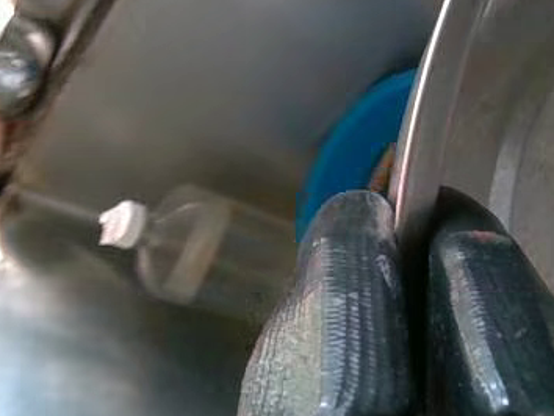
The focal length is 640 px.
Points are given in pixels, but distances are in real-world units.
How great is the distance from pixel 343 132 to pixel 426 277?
1.151 ft

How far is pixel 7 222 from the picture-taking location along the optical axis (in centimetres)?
41.9

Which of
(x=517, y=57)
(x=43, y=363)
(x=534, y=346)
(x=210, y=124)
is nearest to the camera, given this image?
(x=534, y=346)

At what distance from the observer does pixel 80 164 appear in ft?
1.413

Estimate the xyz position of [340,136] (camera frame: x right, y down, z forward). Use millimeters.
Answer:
(44, -50, 430)

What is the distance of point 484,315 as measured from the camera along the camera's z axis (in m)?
0.064

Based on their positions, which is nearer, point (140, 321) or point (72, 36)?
point (72, 36)

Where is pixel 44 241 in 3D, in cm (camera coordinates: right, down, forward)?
(-14.9, 2.1, 42.6)

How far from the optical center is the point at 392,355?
0.198 feet

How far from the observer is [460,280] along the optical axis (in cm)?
6.8

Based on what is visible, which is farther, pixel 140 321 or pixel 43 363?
pixel 140 321

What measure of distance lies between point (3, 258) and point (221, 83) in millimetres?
169

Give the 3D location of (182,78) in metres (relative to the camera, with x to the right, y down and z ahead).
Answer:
(-0.059, -0.081, 0.396)

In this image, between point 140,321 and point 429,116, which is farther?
point 140,321

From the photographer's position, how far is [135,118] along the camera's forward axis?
413mm

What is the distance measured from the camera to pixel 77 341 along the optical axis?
391mm

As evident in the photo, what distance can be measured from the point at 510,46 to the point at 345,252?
2.82 inches

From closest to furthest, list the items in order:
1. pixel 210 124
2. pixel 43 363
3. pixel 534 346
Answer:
pixel 534 346
pixel 43 363
pixel 210 124

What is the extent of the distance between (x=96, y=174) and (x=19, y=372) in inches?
5.43

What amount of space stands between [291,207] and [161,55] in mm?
154

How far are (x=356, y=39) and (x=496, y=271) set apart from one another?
0.344 metres

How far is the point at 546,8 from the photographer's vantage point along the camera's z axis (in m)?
0.122

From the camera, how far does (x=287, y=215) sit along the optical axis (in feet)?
1.549
